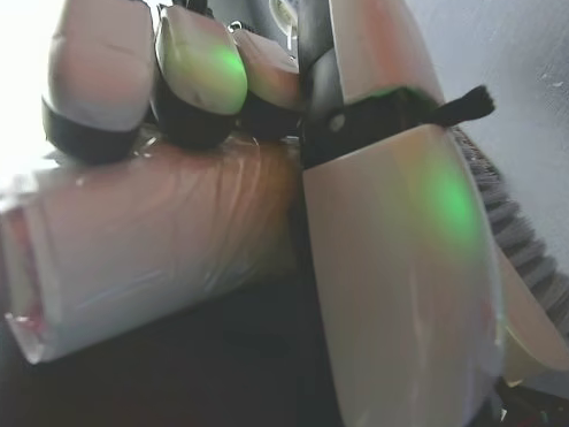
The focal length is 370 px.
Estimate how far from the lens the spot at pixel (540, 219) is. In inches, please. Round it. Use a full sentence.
The z-distance from the camera to the spot at pixel (540, 219) is 12 in.
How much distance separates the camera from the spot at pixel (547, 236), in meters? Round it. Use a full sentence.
The estimated depth of the spot at pixel (547, 236) from the camera is 0.30 m.
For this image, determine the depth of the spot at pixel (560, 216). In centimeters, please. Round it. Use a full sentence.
The camera is separated from the spot at pixel (560, 216) by 27 cm.
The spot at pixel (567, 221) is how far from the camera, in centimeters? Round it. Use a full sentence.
In camera coordinates, the spot at pixel (567, 221) has a depth of 27 cm.
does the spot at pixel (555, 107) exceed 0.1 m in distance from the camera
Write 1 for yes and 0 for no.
1
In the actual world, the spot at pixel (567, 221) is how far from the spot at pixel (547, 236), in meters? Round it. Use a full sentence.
The spot at pixel (547, 236) lies at a distance from the spot at pixel (567, 221) of about 0.03 m.
